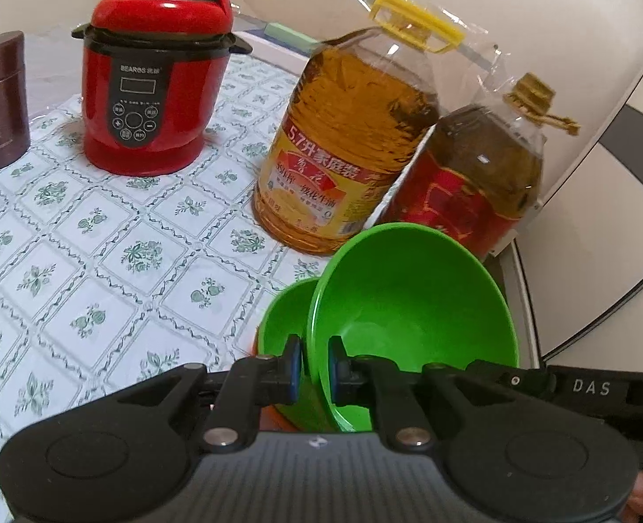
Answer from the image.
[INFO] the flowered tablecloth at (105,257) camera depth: 311 millimeters.
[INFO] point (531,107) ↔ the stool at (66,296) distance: No stool visible.
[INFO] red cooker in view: YES.
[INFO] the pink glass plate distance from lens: Can't see any pink glass plate.
